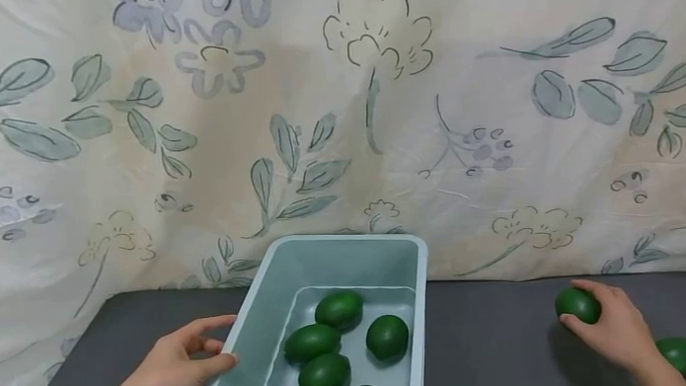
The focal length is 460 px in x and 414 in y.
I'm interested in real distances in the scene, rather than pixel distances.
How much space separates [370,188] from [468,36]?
22.7 cm

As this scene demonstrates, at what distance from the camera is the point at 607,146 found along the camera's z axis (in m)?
0.524

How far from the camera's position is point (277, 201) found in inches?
24.61

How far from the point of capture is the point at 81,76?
532 millimetres

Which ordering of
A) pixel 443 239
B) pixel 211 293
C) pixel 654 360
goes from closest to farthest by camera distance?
1. pixel 654 360
2. pixel 443 239
3. pixel 211 293

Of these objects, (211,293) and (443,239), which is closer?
(443,239)

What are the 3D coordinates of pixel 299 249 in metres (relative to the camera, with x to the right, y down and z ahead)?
(-0.058, 0.089, 0.651)

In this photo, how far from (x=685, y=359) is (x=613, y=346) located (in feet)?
0.516

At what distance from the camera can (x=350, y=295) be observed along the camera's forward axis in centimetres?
65.7

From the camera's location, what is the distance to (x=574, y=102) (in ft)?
1.657

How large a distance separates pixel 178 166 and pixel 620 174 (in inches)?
21.77

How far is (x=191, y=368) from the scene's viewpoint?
17.54 inches

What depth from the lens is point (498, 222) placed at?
2.049ft

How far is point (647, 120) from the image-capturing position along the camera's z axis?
51.3 centimetres

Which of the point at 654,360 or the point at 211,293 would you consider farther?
the point at 211,293

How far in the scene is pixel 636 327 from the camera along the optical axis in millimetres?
442

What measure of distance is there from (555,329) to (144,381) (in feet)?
1.671

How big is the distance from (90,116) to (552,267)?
64.1cm

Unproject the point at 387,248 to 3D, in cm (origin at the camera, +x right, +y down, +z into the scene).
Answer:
(6.1, 8.5, 62.1)

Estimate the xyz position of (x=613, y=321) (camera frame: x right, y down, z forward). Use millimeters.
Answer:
(297, 156, 460)

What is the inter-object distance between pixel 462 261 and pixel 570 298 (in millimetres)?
176

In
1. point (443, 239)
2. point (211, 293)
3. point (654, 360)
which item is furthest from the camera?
point (211, 293)
